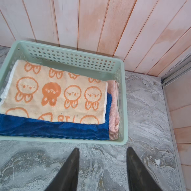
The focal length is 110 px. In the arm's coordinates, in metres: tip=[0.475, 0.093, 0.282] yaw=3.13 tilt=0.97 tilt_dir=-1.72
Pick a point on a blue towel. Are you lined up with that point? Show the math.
Blue towel: at (48, 128)
Where the gripper would land if it went straight down: (84, 154)
Offset right in the picture ≈ -0.100 m
Offset up in the picture ≈ 0.055 m
Picture right, in the arm's axes = (cos(yaw), sin(yaw)) = (cos(3.13), sin(3.13)) = (-1.000, 0.012)
Picture up, in the arm's axes = (-sin(yaw), cos(yaw)) = (-0.012, -1.000)
Move = offset right × picture right + offset up × picture up = -0.100 × (-1.000, 0.012) + 0.055 × (-0.012, -1.000) = (0.099, -0.056) m
Target = tip + move = (0.475, 0.093) + (0.099, -0.056) = (0.574, 0.037) m
Distance to move = √(0.099² + (-0.056)²) = 0.114 m
Lined up (within 0.02 m)? 0.114 ≥ 0.02, so no
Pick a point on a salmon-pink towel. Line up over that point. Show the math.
Salmon-pink towel: at (114, 110)
Where the gripper would land if it went straight down: (84, 154)
Offset right in the picture ≈ 0.076 m
Offset up in the picture ≈ 0.109 m
Picture right, in the arm's axes = (cos(yaw), sin(yaw)) = (cos(3.13), sin(3.13)) = (-1.000, 0.012)
Picture up, in the arm's axes = (-sin(yaw), cos(yaw)) = (-0.012, -1.000)
Move = offset right × picture right + offset up × picture up = 0.076 × (-1.000, 0.012) + 0.109 × (-0.012, -1.000) = (-0.077, -0.108) m
Target = tip + move = (0.475, 0.093) + (-0.077, -0.108) = (0.398, -0.015) m
Distance to move = √((-0.077)² + (-0.108)²) = 0.133 m
Already lined up (within 0.02 m)? 0.133 ≥ 0.02, so no
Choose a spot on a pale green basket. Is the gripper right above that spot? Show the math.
Pale green basket: at (72, 50)
Where the gripper would land if it went straight down: (84, 154)
Offset right in the picture ≈ -0.064 m
Offset up in the picture ≈ 0.268 m
Picture right, in the arm's axes = (cos(yaw), sin(yaw)) = (cos(3.13), sin(3.13)) = (-1.000, 0.012)
Picture up, in the arm's axes = (-sin(yaw), cos(yaw)) = (-0.012, -1.000)
Move = offset right × picture right + offset up × picture up = -0.064 × (-1.000, 0.012) + 0.268 × (-0.012, -1.000) = (0.061, -0.269) m
Target = tip + move = (0.475, 0.093) + (0.061, -0.269) = (0.536, -0.176) m
Distance to move = √(0.061² + (-0.269)²) = 0.276 m
Lined up (within 0.02 m)? 0.276 ≥ 0.02, so no
